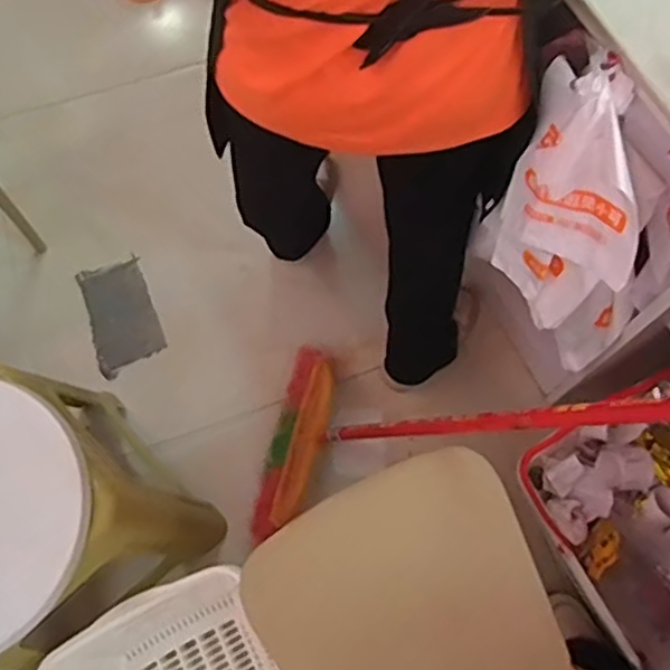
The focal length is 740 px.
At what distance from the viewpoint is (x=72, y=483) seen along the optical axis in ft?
2.89

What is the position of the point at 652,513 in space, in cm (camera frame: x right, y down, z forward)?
(45.4, 25.4, 104.1)

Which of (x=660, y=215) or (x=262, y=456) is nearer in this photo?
(x=660, y=215)

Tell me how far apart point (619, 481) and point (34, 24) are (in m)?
1.51

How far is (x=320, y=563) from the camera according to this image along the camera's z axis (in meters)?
0.93

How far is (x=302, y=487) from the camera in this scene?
1153mm

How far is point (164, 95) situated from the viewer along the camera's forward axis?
1418 millimetres

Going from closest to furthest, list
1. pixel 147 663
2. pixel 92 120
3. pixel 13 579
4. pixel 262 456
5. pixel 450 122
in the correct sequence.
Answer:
pixel 450 122 → pixel 13 579 → pixel 147 663 → pixel 262 456 → pixel 92 120

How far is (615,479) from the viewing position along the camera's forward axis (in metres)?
1.06

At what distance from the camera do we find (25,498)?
0.87 meters

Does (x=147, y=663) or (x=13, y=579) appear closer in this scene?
(x=13, y=579)

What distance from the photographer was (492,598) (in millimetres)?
885

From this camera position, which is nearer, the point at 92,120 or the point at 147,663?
the point at 147,663

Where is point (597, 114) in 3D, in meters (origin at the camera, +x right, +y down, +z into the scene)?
(0.265, -0.222, 0.724)

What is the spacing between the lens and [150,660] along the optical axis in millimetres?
1156

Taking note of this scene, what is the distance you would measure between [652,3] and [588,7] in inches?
2.32

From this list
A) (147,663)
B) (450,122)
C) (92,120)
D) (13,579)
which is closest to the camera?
(450,122)

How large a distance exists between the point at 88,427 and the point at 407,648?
2.266 ft

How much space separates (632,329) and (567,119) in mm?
303

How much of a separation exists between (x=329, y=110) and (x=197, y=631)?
0.84 m

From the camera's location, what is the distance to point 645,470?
1.05 metres

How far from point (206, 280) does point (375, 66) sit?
0.75m

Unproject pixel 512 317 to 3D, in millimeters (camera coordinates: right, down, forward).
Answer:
(326, -34, 1328)
